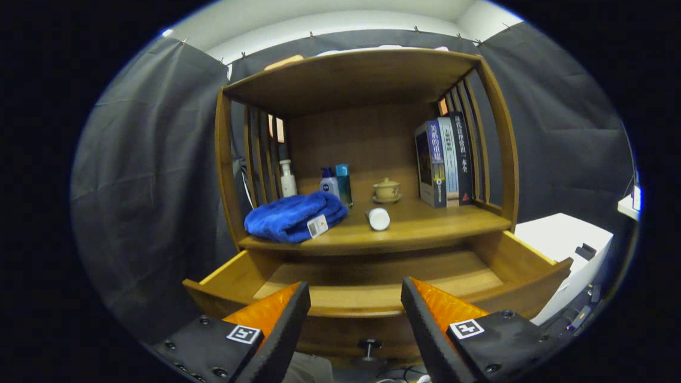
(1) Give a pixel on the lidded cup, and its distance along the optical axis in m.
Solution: (386, 190), 0.557m
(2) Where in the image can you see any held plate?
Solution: Not in this picture
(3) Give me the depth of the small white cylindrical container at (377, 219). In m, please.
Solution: 0.350m
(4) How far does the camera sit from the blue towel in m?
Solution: 0.335m
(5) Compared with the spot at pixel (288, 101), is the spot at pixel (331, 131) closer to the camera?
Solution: Nope
